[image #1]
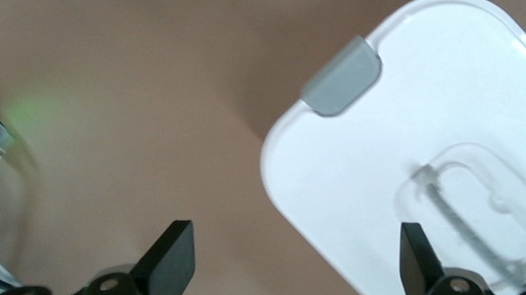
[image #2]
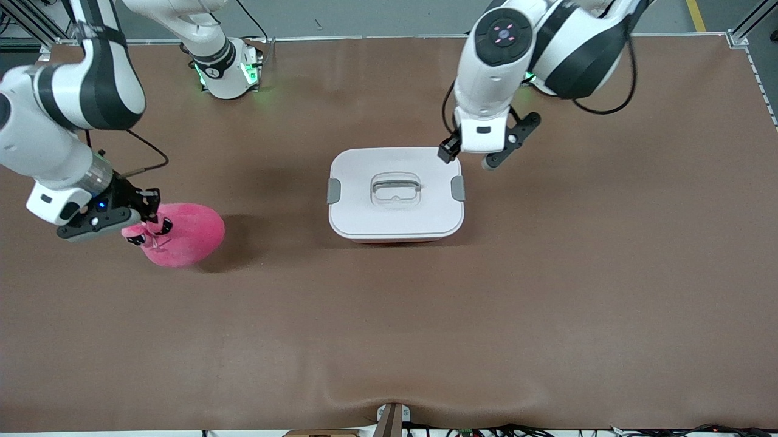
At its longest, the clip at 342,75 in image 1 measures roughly 2.6 in.
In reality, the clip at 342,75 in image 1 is 1.4 in wide.
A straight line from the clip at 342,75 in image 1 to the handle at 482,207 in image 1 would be 6.1 in long.
